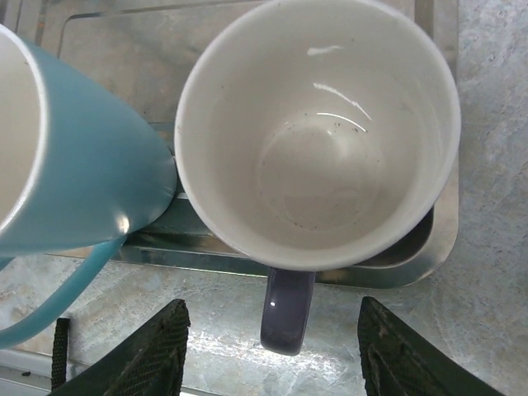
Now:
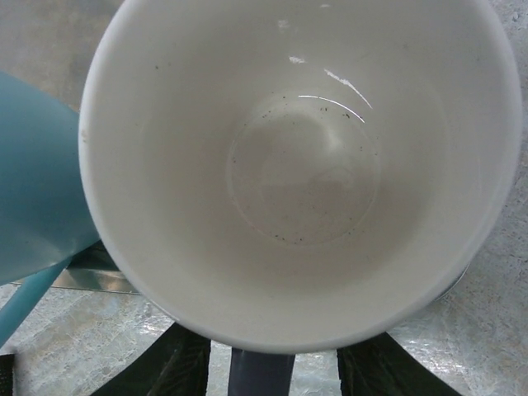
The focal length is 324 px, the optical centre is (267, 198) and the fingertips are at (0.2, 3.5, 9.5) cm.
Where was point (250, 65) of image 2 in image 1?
[284, 86]
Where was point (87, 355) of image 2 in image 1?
[131, 322]
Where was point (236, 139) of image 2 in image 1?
[266, 146]
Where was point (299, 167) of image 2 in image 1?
[316, 169]
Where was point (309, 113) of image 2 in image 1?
[325, 127]
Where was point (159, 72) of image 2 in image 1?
[223, 90]
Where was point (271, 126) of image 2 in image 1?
[294, 136]
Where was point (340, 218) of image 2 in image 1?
[347, 211]
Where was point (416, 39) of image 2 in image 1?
[403, 70]
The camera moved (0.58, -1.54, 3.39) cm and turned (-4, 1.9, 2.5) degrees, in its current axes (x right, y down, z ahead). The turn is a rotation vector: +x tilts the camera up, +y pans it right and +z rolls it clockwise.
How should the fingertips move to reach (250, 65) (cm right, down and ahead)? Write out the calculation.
Match in image 1: (284, 86)
Lens distortion: small
With the camera's turn undone = (284, 86) rotated by (4, -1.9, -2.5) degrees = (268, 60)
Shift in x = 268 - 250 = 18 px
Pixels from centre = 268 - 267 = 1 px
Depth = (focal length × move right - pixels from centre × move ahead) / shift = (324 × 0.58 - 1 × 3.39) / 18 = (187.92 - 3.39) / 18 = 184.53 / 18 = 10.3 cm
Right of the camera = (x - centre x) × depth / focal length = (250 - 267) × 10.3 / 324 = -0.5 cm
Down from the camera = (y - centre y) × depth / focal length = (65 - 198) × 10.3 / 324 = -4.2 cm
From the fingertips = (right, down, depth) - fingertips = (-0.5, -4.2, 10.3) - (0.2, 3.5, 9.5) = (-0.7, -7.7, 0.8) cm
Between the fingers? no
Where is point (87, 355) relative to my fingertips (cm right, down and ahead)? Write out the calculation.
Match in image 1: (131, 322)
Lens distortion: small
With the camera's turn undone = (131, 322) rotated by (4, -1.9, -2.5) degrees = (127, 304)
Shift in y = 304 - 355 = -51 px
Pixels from centre = 304 - 198 = 106 px
Depth = (focal length × move down - pixels from centre × move ahead) / shift = (324 × (-1.54) - 106 × 3.39) / (-51) = (-498.96 - 359.34) / (-51) = -858.3 / (-51) = 16.8 cm
Right of the camera ≈ -9.5 cm
Down from the camera ≈ 8.3 cm
From the fingertips = (right, down, depth) - fingertips = (-9.5, 8.3, 16.8) - (0.2, 3.5, 9.5) = (-9.7, 4.8, 7.3) cm
Between the fingers? no
